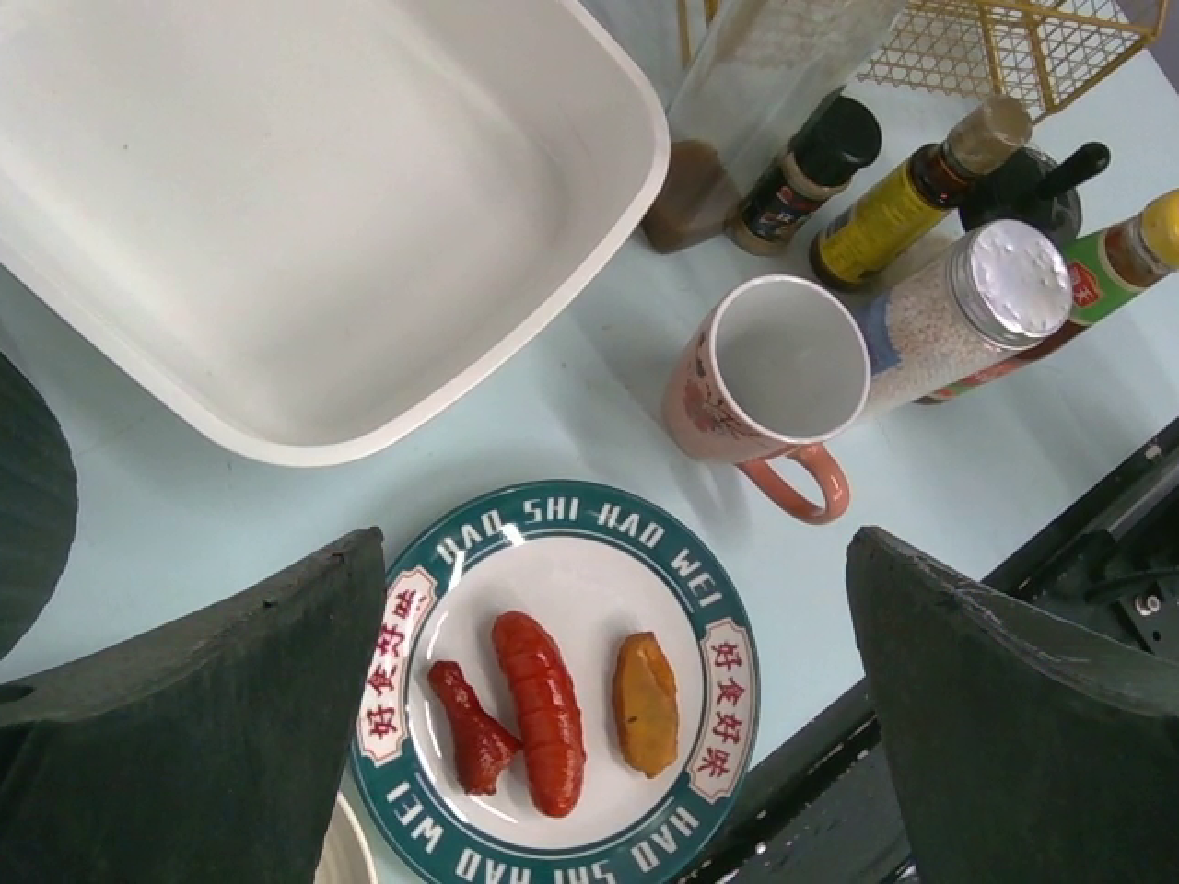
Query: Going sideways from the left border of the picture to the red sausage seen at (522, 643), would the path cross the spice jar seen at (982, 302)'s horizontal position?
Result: No
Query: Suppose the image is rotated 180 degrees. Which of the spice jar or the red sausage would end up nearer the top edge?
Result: The red sausage
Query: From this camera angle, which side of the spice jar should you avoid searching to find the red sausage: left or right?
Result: Right
